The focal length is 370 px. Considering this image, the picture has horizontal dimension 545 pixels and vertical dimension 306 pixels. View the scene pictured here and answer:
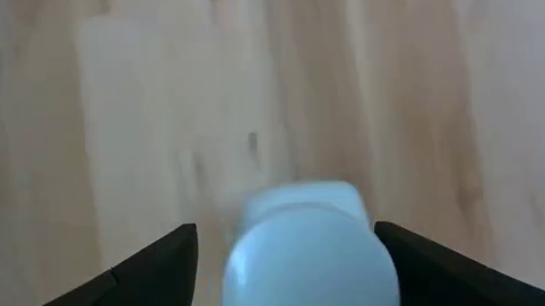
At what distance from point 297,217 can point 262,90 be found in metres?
0.10

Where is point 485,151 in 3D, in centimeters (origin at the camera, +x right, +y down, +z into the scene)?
(8.9, 0.0, 15.7)

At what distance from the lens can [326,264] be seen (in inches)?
3.00

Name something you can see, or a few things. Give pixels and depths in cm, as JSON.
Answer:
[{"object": "white bottle", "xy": [310, 274], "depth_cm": 7.6}]

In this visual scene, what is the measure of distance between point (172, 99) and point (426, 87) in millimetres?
114

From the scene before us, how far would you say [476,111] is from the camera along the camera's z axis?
160 millimetres

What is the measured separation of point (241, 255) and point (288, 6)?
0.13 m

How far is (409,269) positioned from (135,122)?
0.454 ft

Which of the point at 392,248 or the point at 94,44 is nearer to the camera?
the point at 392,248

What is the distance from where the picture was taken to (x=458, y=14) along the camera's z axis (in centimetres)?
16.5

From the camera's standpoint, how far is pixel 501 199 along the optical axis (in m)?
0.15

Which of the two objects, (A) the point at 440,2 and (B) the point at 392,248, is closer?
(B) the point at 392,248

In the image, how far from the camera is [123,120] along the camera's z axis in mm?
174

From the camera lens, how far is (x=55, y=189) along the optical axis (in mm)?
174

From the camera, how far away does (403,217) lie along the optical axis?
157mm

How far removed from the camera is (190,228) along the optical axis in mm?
99

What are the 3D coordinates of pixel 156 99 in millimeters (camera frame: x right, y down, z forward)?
(-56, -25, 174)
